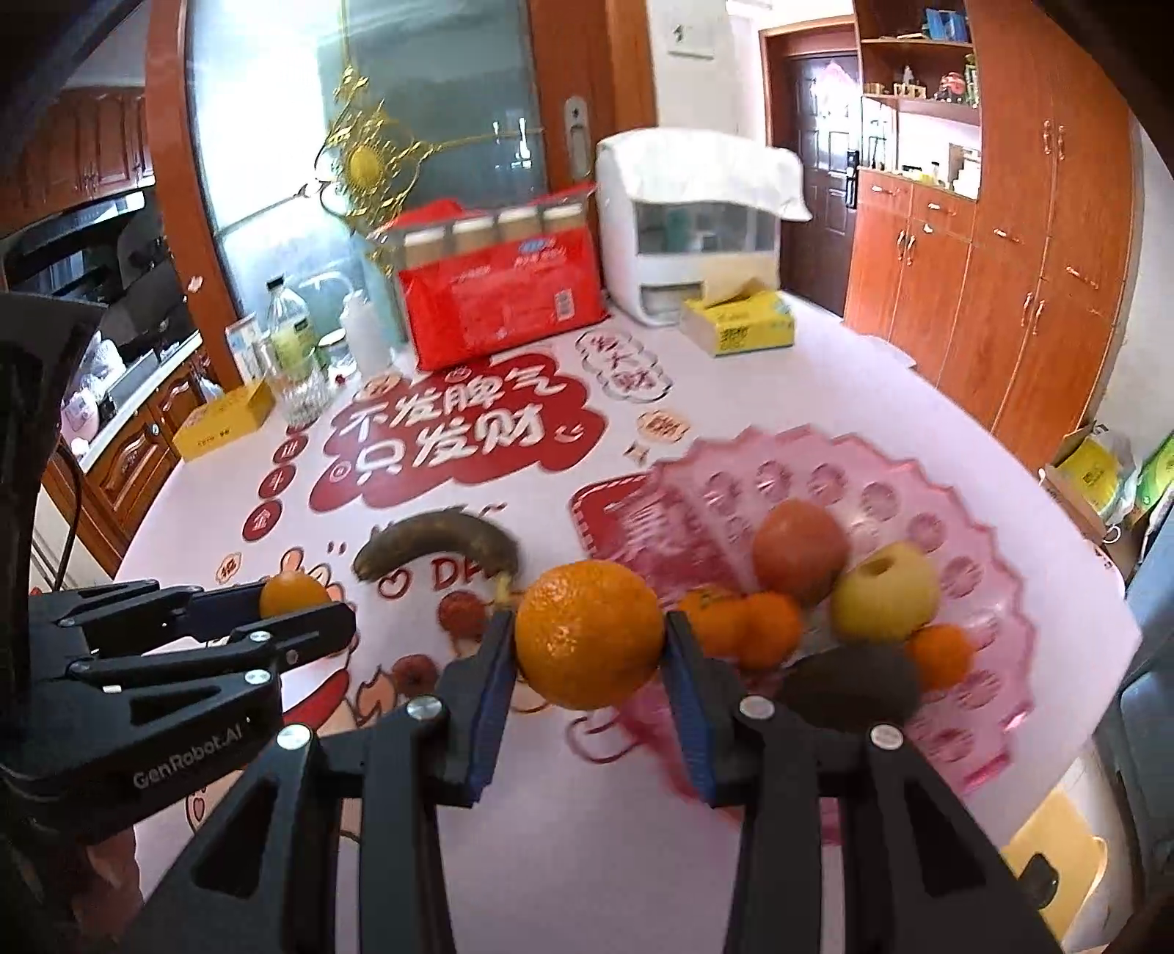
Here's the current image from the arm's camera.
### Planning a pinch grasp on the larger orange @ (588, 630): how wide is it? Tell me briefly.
Maybe 1.4 inches.

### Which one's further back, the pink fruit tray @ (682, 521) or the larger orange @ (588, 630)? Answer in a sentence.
The pink fruit tray is further away.

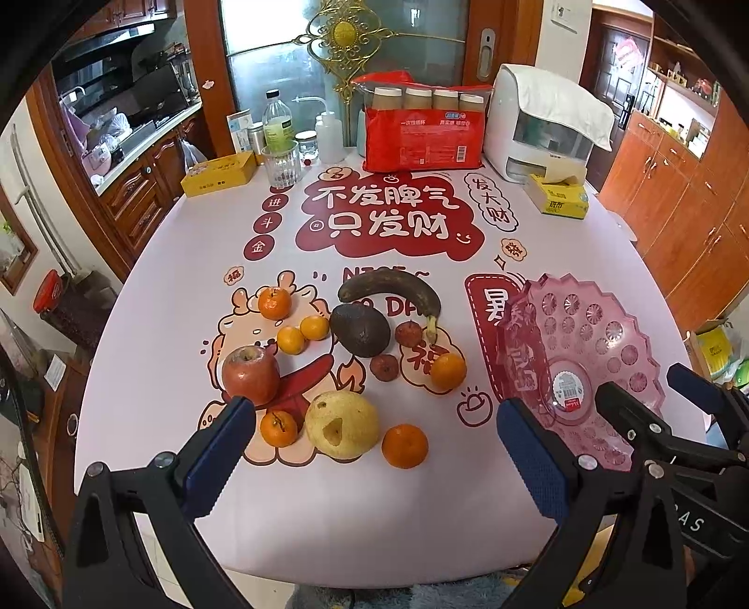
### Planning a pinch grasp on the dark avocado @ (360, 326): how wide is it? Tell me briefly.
Maybe 2.9 inches.

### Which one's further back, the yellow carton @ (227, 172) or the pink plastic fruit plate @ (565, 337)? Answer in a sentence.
The yellow carton is further away.

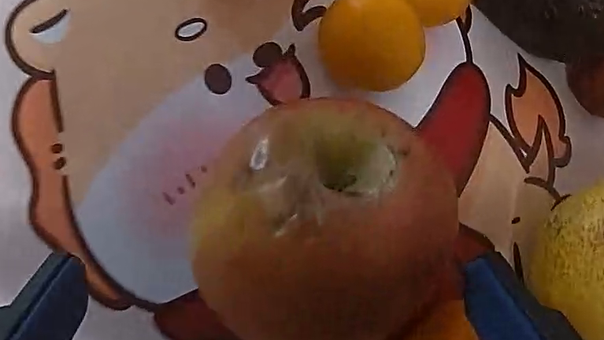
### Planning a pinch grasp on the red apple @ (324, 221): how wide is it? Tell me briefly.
Maybe 2.5 inches.

